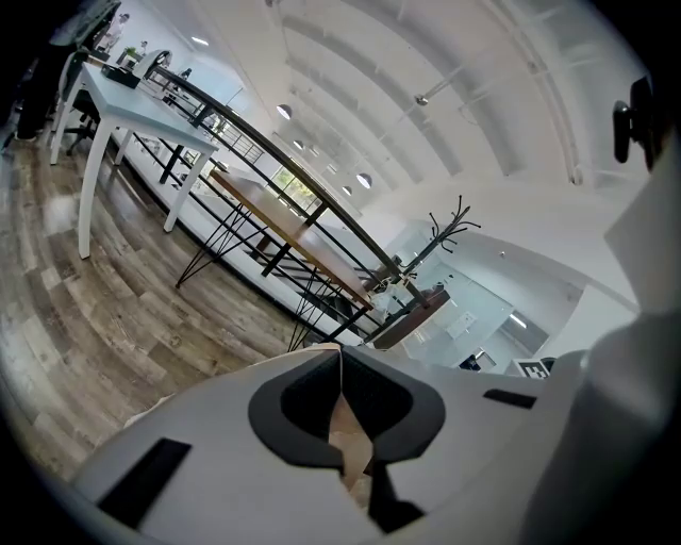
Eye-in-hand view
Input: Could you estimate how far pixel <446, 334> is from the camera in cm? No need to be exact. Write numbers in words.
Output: three hundred nineteen centimetres
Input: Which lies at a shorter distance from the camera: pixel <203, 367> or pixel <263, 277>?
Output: pixel <203, 367>
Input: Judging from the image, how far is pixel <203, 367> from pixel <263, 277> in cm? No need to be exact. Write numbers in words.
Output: ninety-two centimetres
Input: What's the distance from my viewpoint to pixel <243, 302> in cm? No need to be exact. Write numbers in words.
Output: one hundred eleven centimetres
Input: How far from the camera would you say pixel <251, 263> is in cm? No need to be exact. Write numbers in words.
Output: one hundred thirty-eight centimetres
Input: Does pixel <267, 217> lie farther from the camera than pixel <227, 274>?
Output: no
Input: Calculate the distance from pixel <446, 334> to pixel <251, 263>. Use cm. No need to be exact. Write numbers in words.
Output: four hundred six centimetres
